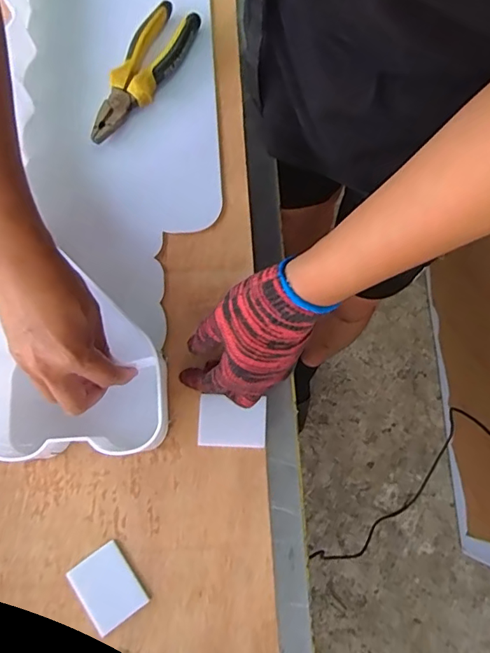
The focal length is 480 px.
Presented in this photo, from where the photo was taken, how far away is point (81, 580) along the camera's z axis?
0.43m

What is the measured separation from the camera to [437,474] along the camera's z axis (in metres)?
1.19

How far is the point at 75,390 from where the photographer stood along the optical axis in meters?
0.40

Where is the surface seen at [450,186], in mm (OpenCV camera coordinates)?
(122, -83, 283)

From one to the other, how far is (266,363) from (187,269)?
16.2cm

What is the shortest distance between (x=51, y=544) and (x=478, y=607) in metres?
1.11

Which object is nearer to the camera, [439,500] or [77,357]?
[77,357]

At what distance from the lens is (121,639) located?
0.42 metres

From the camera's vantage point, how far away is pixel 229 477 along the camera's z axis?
1.492 feet

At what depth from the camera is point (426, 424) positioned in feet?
4.00

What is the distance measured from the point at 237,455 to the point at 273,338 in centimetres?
14.5

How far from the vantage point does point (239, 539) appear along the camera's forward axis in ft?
1.46

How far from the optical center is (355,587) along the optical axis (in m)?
1.14

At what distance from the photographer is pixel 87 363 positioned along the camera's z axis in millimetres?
380

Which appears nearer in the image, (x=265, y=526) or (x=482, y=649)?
(x=265, y=526)

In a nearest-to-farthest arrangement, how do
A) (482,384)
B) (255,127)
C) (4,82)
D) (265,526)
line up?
1. (4,82)
2. (265,526)
3. (255,127)
4. (482,384)

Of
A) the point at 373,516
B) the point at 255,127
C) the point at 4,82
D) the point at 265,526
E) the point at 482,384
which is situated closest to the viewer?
the point at 4,82

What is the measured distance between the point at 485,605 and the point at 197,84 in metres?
1.27

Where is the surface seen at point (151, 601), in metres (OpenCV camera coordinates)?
(-0.085, 0.248, 0.431)

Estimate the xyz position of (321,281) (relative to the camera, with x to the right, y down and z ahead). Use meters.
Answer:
(0.055, -0.032, 0.340)

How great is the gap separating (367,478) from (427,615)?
13.16 inches

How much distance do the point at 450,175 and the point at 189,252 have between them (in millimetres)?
286

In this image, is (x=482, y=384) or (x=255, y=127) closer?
(x=255, y=127)
